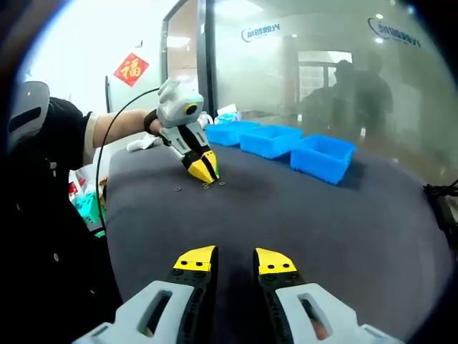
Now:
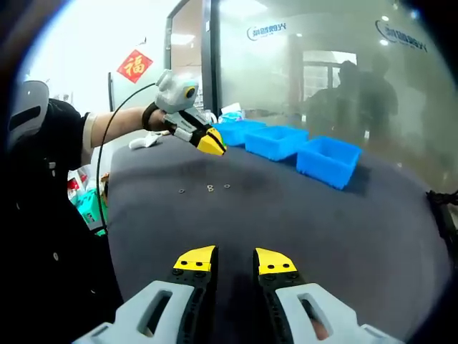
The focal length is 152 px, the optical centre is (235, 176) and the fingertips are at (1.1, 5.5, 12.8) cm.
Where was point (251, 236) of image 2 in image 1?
[246, 233]
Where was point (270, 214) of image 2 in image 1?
[265, 213]
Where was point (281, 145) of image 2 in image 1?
[275, 144]
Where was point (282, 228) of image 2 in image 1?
[277, 224]
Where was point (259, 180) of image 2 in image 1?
[254, 180]
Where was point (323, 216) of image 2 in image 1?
[317, 211]
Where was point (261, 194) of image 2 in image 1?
[256, 193]
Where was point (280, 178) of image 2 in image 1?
[274, 177]
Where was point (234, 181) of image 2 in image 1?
[230, 181]
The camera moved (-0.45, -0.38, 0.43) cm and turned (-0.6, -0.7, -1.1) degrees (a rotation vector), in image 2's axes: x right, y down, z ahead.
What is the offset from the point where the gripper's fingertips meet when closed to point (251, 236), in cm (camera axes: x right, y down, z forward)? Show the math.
Same point in image 1: (246, 233)
Lens distortion: small
With the camera's turn undone = (246, 233) rotated by (0.6, 0.7, 1.1) degrees = (247, 231)
Parallax in y = 231 - 236 = -5 px, too small to triangulate
Estimated depth ≈ 16.2 cm
Right of the camera ≈ 1.8 cm
Down from the camera ≈ 6.8 cm
Offset = (right, down, depth) - fingertips = (1.8, 6.8, 16.2) - (1.1, 5.5, 12.8) = (0.7, 1.3, 3.4) cm
Between the fingers? no
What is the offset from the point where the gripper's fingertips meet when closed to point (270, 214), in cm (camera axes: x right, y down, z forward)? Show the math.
Same point in image 1: (265, 213)
Lens distortion: small
With the camera's turn undone = (265, 213) rotated by (0.6, 0.7, 1.1) degrees = (266, 212)
Parallax in x = 266 - 270 = -4 px, too small to triangulate
Estimated depth ≈ 19.2 cm
Right of the camera ≈ 4.6 cm
Down from the camera ≈ 5.1 cm
Offset = (right, down, depth) - fingertips = (4.6, 5.1, 19.2) - (1.1, 5.5, 12.8) = (3.5, -0.4, 6.4) cm
Between the fingers? no
